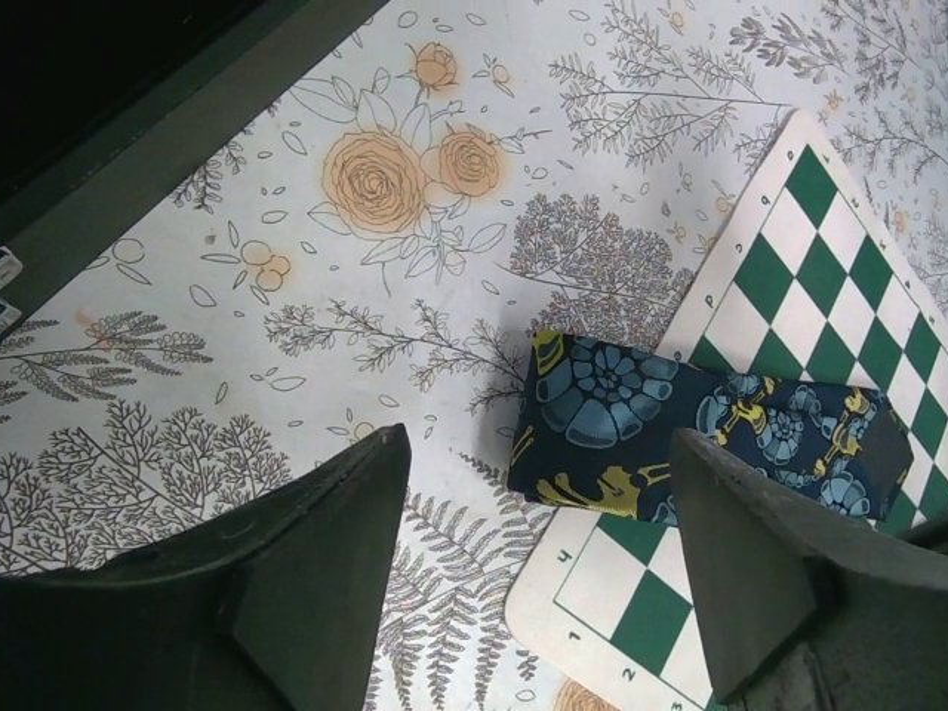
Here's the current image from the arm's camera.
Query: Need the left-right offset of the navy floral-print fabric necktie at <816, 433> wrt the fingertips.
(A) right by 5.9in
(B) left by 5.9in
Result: (A)
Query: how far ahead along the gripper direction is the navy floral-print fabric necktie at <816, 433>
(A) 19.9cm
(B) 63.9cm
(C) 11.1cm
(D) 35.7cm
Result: (C)
